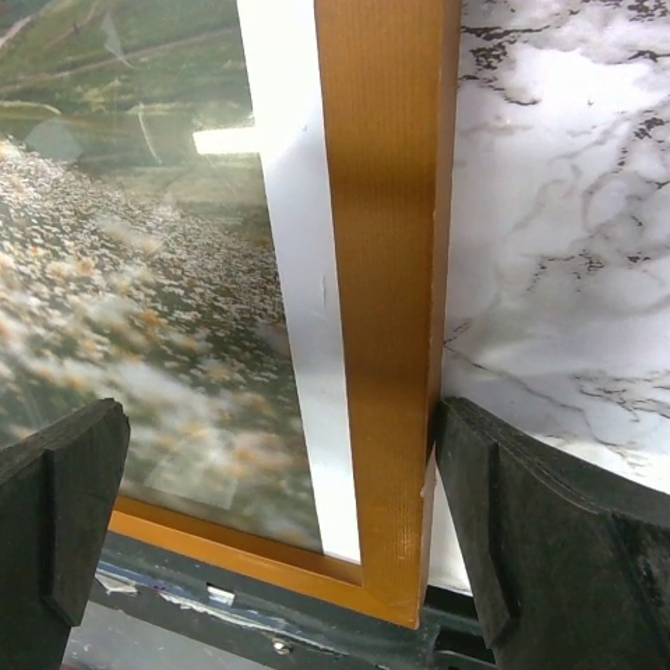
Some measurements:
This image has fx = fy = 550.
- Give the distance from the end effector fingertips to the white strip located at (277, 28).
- 91 millimeters
